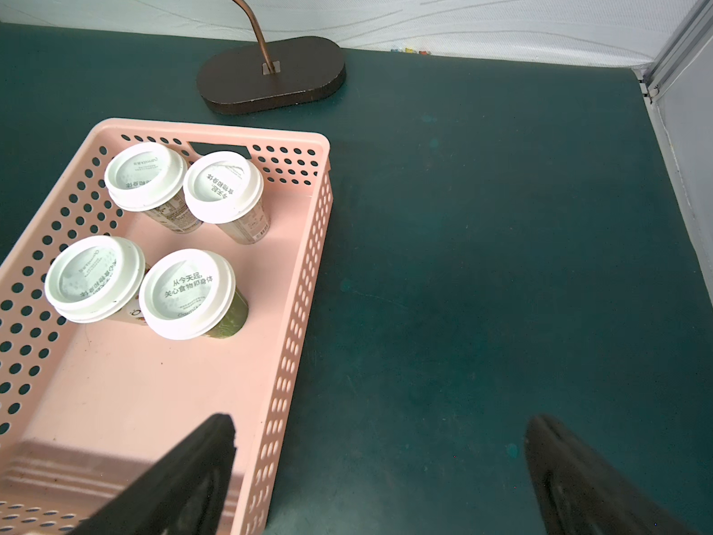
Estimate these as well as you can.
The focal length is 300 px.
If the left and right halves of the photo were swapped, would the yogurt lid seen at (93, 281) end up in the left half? No
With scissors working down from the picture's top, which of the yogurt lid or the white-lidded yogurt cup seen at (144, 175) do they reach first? The white-lidded yogurt cup
